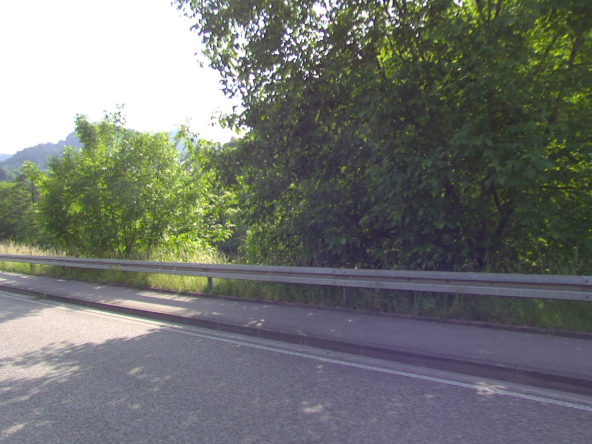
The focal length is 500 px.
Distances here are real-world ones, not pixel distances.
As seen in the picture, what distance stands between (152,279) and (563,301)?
385 inches

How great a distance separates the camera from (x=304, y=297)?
9475mm

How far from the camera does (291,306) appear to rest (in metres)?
9.42

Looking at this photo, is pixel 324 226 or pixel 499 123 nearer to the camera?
pixel 499 123

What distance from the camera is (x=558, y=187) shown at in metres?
8.36

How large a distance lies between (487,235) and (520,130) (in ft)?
7.24

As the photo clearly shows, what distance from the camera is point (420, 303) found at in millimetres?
8016

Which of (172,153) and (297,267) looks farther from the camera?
(172,153)

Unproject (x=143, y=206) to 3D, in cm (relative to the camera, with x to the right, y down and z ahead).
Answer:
(-499, -50, 1652)

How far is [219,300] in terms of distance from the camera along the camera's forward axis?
35.7 ft

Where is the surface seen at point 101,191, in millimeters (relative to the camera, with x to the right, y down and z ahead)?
(-6986, -1072, 18146)

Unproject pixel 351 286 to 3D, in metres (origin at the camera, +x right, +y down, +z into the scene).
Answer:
(0.96, 1.07, 8.56)

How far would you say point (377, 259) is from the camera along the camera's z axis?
10210 mm

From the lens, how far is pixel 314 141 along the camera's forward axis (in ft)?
34.7

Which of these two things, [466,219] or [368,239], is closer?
[466,219]

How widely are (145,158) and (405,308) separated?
36.4 ft

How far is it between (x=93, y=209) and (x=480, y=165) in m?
13.5

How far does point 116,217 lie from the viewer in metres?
19.9

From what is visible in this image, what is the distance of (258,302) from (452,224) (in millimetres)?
4094

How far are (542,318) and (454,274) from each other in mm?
1270

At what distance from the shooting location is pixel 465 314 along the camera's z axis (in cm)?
721

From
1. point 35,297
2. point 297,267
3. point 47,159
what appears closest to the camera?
point 297,267

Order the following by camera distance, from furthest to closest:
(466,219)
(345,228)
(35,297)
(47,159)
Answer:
(47,159) → (35,297) → (345,228) → (466,219)
